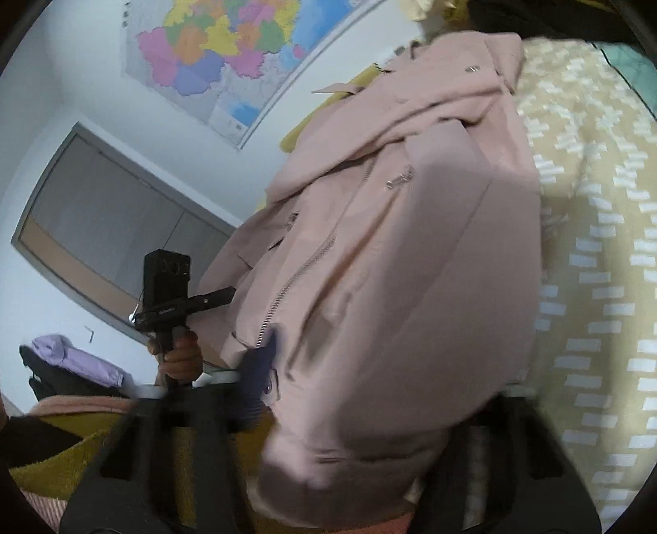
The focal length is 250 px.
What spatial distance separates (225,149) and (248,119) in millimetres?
255

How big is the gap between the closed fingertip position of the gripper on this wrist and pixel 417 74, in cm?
25.6

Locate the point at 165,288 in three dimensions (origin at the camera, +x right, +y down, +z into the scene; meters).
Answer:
(-0.186, 0.022, 0.246)

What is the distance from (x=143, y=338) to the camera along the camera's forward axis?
4.058 feet

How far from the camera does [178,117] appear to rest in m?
0.727

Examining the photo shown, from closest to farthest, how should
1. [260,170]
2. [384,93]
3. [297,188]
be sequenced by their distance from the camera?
[384,93]
[297,188]
[260,170]

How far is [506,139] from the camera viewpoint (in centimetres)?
11.1

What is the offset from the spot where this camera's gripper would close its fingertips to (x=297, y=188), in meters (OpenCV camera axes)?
(-0.043, -0.144, 0.197)

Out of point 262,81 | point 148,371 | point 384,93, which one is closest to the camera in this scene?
point 384,93

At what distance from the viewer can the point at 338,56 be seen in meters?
0.382

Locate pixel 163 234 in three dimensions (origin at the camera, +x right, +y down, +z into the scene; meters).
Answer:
(-1.015, -0.210, 1.319)

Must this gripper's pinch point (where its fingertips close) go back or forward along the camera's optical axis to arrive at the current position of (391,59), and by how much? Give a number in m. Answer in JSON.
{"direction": "forward", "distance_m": 0.213}

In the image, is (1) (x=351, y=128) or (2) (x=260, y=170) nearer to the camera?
(1) (x=351, y=128)

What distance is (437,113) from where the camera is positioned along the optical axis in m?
0.153

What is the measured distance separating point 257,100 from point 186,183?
1.019m

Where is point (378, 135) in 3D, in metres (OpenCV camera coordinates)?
(0.045, -0.121, 0.204)

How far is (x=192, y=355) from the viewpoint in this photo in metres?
0.234

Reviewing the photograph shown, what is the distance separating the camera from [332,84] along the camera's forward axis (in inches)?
18.09

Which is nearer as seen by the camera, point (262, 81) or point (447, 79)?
point (447, 79)

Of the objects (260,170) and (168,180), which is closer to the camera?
(260,170)

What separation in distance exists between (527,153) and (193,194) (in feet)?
5.454

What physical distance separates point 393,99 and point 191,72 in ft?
2.261

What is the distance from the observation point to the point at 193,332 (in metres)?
0.253

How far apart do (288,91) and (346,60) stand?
19.1cm

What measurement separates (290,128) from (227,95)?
22.7cm

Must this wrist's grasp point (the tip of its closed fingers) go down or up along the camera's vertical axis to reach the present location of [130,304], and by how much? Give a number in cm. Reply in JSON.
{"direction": "down", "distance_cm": 18.2}

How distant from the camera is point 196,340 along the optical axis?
9.99 inches
